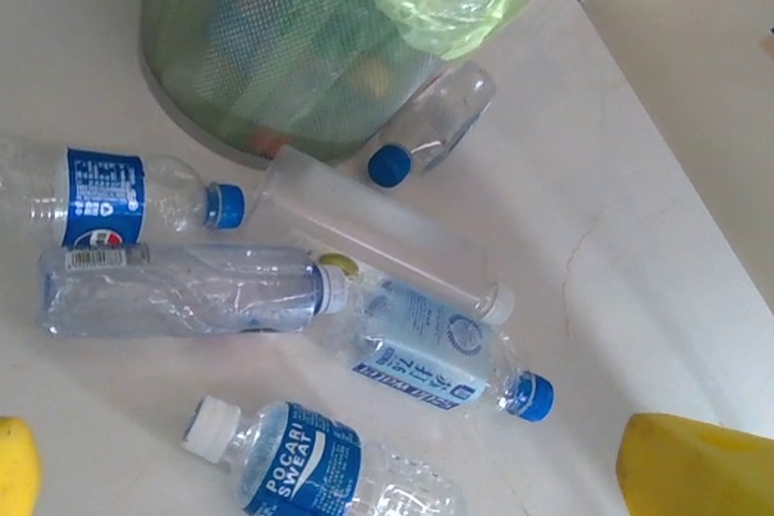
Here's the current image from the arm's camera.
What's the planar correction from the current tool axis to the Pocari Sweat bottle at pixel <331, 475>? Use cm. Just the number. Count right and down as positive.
[0.5, 16.9]
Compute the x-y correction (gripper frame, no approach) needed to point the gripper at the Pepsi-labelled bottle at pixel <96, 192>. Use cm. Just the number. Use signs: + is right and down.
[-12.5, 4.9]
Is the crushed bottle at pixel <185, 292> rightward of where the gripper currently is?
No
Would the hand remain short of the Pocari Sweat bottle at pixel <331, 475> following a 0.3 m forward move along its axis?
No
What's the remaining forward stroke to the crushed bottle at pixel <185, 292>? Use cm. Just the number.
20.9
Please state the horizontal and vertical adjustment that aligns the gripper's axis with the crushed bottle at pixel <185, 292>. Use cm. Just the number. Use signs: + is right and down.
[-7.7, 10.1]
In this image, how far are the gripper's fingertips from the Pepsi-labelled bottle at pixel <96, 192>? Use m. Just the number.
0.265
